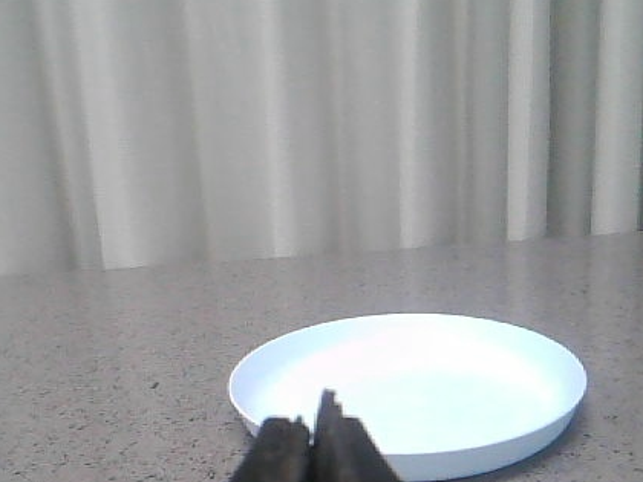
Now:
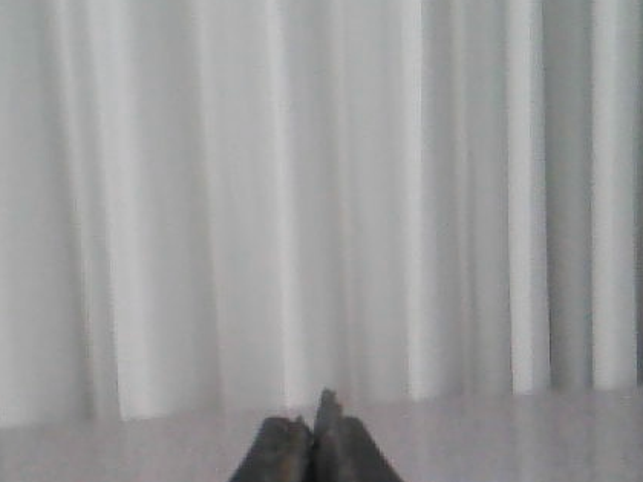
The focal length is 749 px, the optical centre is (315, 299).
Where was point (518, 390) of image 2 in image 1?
[512, 238]
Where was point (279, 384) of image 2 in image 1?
[267, 237]
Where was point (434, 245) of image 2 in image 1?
[430, 81]
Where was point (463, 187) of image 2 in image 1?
[462, 17]
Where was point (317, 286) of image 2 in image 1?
[306, 128]
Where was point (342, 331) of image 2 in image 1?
[332, 177]
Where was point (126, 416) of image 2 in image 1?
[109, 266]
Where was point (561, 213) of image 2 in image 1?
[566, 46]
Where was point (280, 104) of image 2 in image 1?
out of view
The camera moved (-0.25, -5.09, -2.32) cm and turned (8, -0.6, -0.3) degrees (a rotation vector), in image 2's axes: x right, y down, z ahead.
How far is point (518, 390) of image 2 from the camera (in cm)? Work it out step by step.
In image 1: (512, 238)
Lens distortion: small
Corrected for the turn = (512, 238) rotated by (-8, 0.6, 0.3) degrees = (520, 344)
Parallax in y = 344 - 390 = -46 px
Pixels from centre = 344 - 299 = 45 px
Depth = (focal length * move down - pixels from centre * move ahead) / parallax = (749 * (-5.09) - 45 * (-2.32)) / (-46) = (-3812.41 - (-104.4)) / (-46) = -3708.01 / (-46) = 80.6 cm
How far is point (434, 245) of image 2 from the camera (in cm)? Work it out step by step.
In image 1: (430, 81)
Lens distortion: small
Corrected for the turn = (430, 81) rotated by (-8, 0.6, 0.3) degrees = (435, 191)
Parallax in y = 191 - 245 = -54 px
Pixels from centre = 191 - 299 = -108 px
Depth = (focal length * move down - pixels from centre * move ahead) / parallax = (749 * (-5.09) - (-108) * (-2.32)) / (-54) = (-3812.41 - 250.56) / (-54) = -4062.97 / (-54) = 75.2 cm
